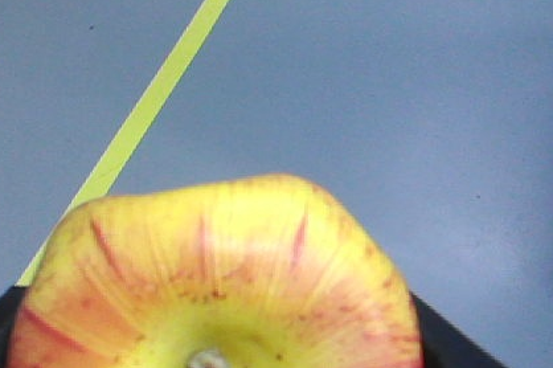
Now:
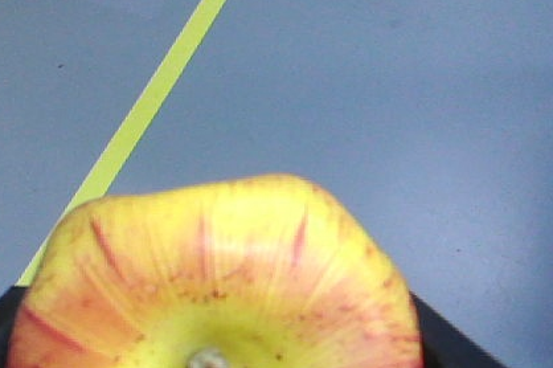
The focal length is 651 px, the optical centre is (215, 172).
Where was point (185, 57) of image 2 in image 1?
[212, 19]
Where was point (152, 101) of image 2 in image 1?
[180, 60]
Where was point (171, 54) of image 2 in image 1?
[197, 17]
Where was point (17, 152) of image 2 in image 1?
[52, 107]
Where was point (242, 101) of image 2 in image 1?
[267, 60]
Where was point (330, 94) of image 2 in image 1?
[352, 53]
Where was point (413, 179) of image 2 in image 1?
[433, 131]
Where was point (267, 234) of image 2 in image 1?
moved
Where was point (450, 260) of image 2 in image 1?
[469, 205]
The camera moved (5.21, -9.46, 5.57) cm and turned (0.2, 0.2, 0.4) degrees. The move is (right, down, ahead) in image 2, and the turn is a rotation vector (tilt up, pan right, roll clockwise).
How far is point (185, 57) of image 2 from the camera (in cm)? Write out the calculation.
In image 1: (212, 19)
Lens distortion: small
With the camera's turn undone = (212, 19) rotated by (-0.2, -0.2, -0.4) degrees = (209, 21)
Shift in y = 21 − 57 = -36 px
Pixels from centre = 21 − 172 = -151 px
Depth = (focal length × move down − pixels from centre × move ahead) ÷ shift = (651 × (-9.46) − (-151) × 5.57) ÷ (-36) = (-6158.46 − (-841.07)) ÷ (-36) = -5317.39 ÷ (-36) = 147.7 cm
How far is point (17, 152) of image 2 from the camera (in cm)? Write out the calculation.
In image 1: (52, 107)
Lens distortion: small
With the camera's turn undone = (52, 107) rotated by (-0.2, -0.2, -0.4) degrees = (49, 110)
Shift in y = 110 − 152 = -42 px
Pixels from centre = 110 − 172 = -62 px
Depth = (focal length × move down − pixels from centre × move ahead) ÷ shift = (651 × (-9.46) − (-62) × 5.57) ÷ (-42) = (-6158.46 − (-345.34)) ÷ (-42) = -5813.12 ÷ (-42) = 138.4 cm
